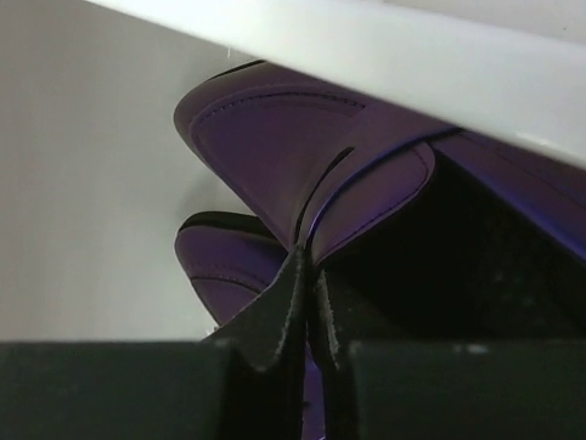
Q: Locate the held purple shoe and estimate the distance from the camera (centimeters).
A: 283,130, 19.9 cm
